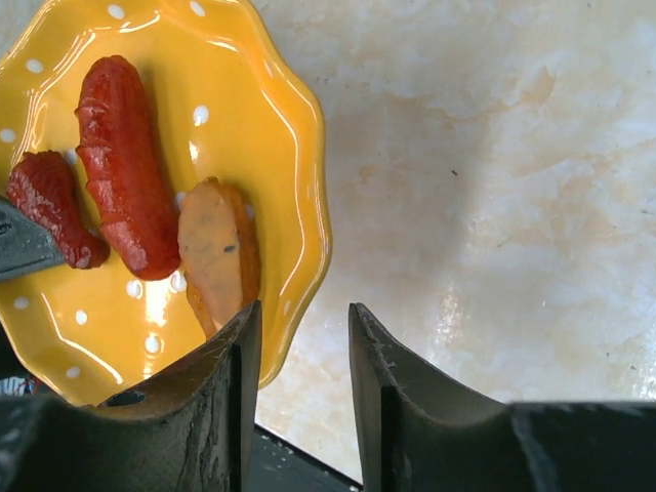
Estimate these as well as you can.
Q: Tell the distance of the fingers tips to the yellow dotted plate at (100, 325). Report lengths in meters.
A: 0.125 meters.
